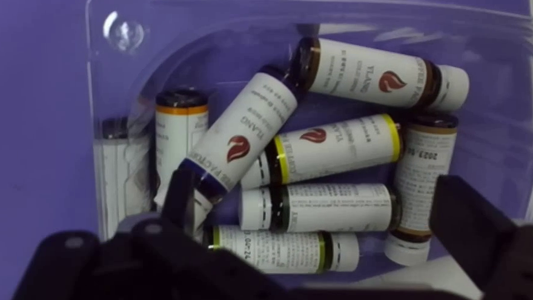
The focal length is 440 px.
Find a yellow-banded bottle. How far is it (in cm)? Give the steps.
Pixel: (336, 148)
Opposite edges: (314, 126), (324, 176)
Span in pixels = √((324 − 314)² + (176 − 126)²) = 51 px
Actual span ≈ 2.3 cm
Depth = focal length × actual span / span in pixels = 440 × 2.3 / 51 = 19.8 cm
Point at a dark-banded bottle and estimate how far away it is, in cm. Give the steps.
Pixel: (336, 209)
Opposite edges: (239, 207), (398, 207)
Span in pixels = 398 − 239 = 159 px
Actual span ≈ 7.7 cm
Depth = focal length × actual span / span in pixels = 440 × 7.7 / 159 = 21.3 cm
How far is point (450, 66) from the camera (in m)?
0.204
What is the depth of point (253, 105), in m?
0.185
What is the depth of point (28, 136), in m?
0.210
